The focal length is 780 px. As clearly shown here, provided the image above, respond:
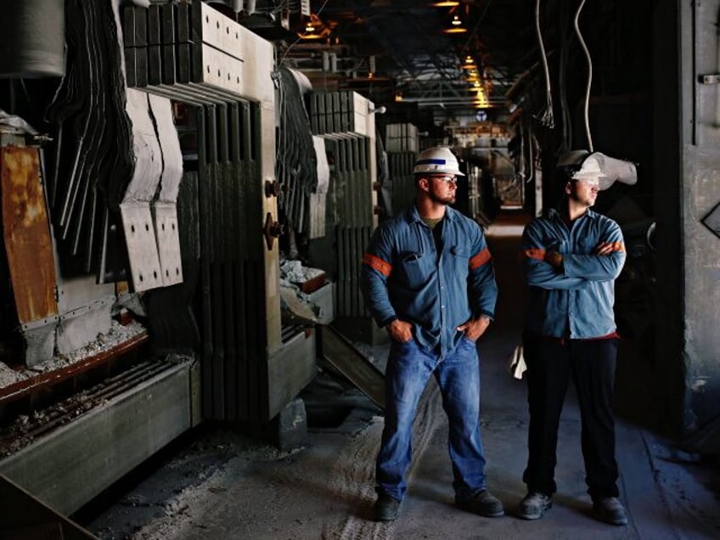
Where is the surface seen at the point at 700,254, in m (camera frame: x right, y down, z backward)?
(2.18, -0.10, -5.01)

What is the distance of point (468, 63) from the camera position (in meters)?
14.5

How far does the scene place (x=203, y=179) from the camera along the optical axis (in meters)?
5.02

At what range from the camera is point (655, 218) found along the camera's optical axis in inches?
223

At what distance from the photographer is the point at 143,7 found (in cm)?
409

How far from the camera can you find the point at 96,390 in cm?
417

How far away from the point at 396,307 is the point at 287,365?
5.02 ft

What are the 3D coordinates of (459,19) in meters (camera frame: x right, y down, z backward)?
(1.37, -3.43, -10.72)

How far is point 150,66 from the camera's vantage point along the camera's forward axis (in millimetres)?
4027

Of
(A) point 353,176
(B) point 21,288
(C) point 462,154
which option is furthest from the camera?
(C) point 462,154

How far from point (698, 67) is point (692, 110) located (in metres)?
0.27

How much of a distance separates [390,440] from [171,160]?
1.91 meters

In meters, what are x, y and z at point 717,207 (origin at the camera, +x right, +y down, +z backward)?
(2.27, -0.40, -4.98)

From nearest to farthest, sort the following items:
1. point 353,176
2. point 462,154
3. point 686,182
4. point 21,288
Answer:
point 21,288 → point 686,182 → point 353,176 → point 462,154

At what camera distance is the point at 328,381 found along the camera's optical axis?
752 centimetres

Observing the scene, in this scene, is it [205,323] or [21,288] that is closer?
[21,288]

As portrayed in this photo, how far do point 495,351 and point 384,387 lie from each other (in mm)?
2275

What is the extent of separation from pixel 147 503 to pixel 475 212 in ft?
55.2

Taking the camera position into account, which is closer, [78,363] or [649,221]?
[78,363]

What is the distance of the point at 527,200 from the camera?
2505 centimetres

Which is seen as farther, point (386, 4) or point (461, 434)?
point (386, 4)

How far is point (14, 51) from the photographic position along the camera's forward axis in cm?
352

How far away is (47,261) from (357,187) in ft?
16.7
